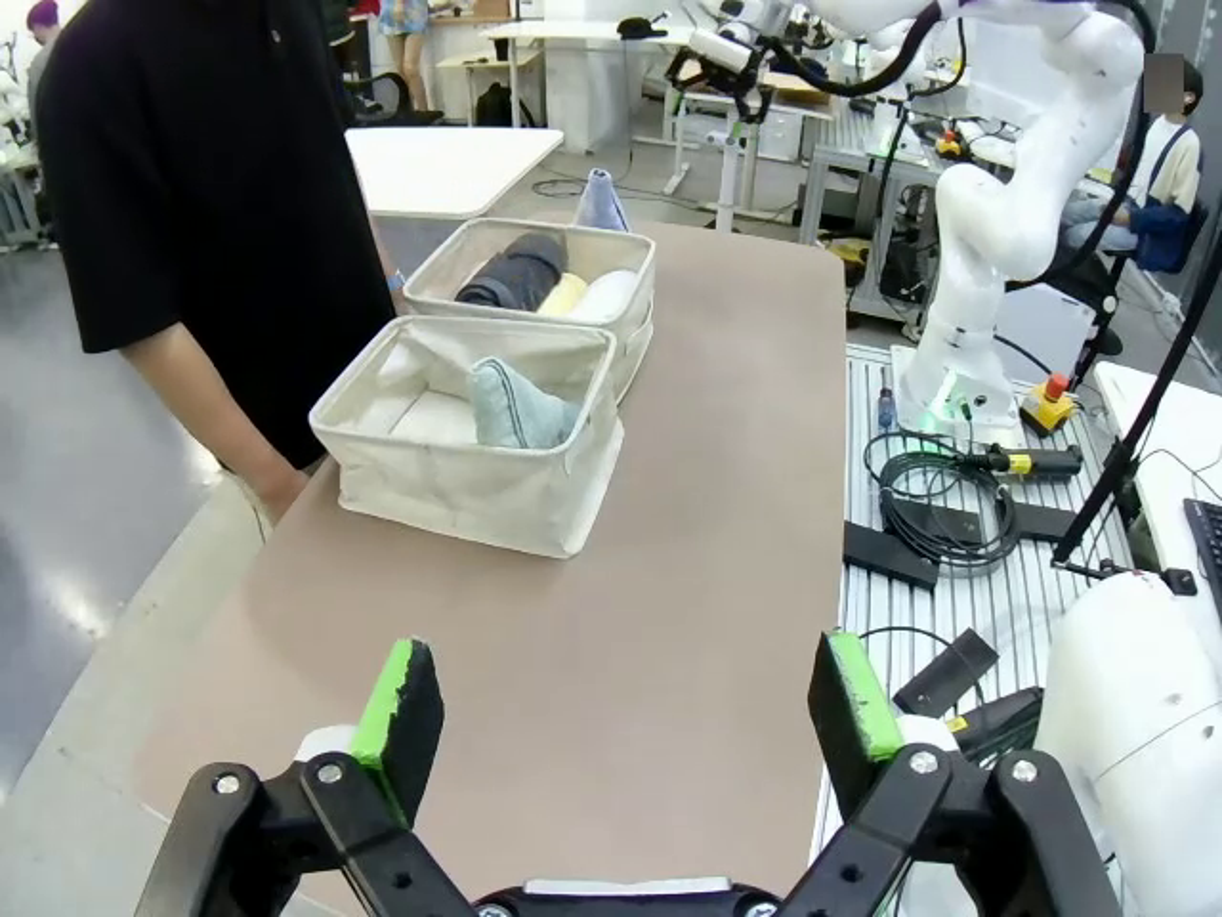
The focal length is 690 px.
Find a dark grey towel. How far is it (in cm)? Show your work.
Location: (520, 276)
Edges: (495, 257), (541, 303)
Span in pixels = √((541 - 495)² + (303 - 257)²) = 65 px
True span ≈ 8.3 cm
Depth = focal length × true span / span in pixels = 690 × 8.3 / 65 = 88.1 cm
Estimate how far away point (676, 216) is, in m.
3.566
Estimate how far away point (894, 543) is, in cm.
87.0
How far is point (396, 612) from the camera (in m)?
0.634
